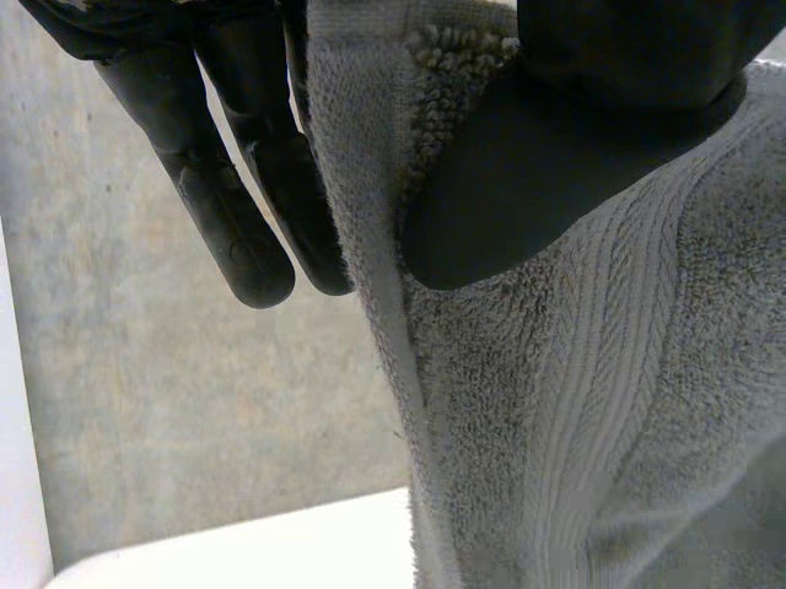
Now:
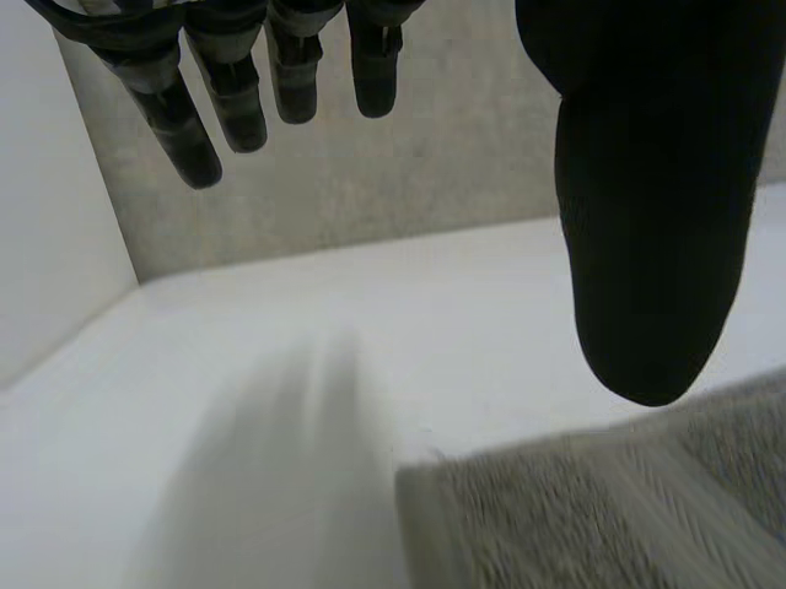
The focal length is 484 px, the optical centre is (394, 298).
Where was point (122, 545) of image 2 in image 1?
out of view
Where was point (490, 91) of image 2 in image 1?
[382, 385]
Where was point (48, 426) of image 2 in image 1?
out of view
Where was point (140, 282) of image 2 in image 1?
[56, 571]
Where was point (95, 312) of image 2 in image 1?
out of view
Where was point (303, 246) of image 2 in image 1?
[221, 518]
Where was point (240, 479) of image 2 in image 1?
out of view
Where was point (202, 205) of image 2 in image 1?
[129, 487]
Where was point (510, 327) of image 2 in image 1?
out of view
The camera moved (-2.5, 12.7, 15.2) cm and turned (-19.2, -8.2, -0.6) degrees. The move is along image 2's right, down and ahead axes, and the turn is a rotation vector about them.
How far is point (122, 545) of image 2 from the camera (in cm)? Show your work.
Match in image 1: out of view, so can't triangulate
Depth ~ 18.8 cm
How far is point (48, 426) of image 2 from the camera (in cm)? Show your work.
Match in image 1: out of view, so can't triangulate
Depth ~ 28.5 cm
